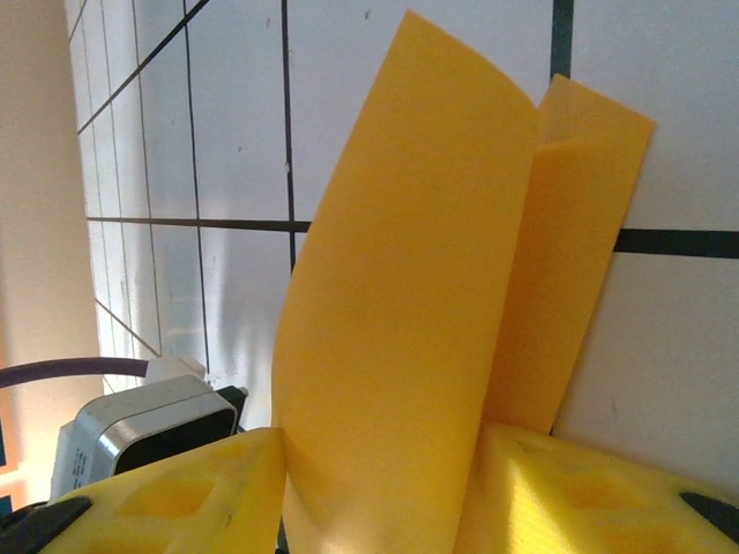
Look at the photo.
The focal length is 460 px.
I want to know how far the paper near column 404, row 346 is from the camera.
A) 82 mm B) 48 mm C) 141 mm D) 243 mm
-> A)
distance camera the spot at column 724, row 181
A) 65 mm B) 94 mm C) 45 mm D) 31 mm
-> A)
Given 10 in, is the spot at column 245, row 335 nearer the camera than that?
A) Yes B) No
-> A)
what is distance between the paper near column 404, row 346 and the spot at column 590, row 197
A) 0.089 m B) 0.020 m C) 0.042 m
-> C)
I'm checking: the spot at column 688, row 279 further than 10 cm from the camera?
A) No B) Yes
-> A)
